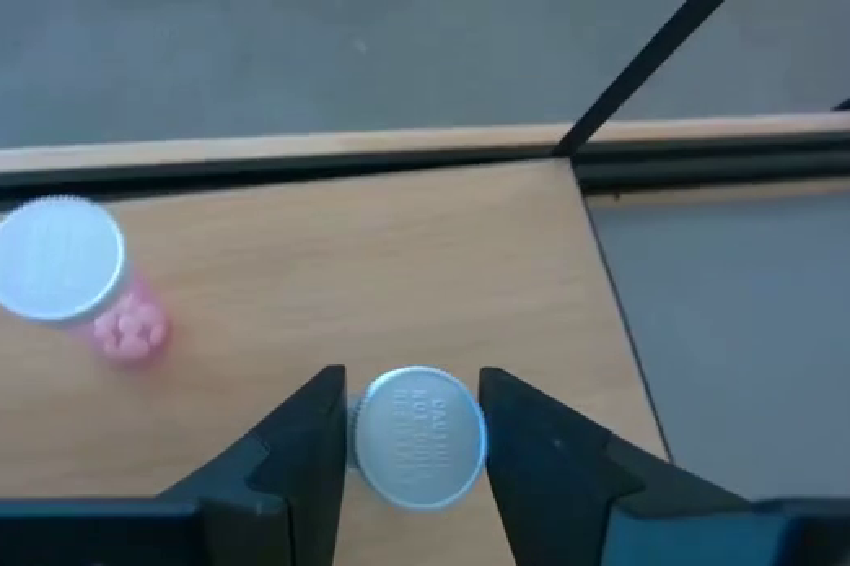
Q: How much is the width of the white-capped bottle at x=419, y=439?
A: 1.0 inches
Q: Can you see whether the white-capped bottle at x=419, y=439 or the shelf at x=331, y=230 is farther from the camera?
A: the shelf
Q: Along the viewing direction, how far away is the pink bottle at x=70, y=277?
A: 4.0 inches
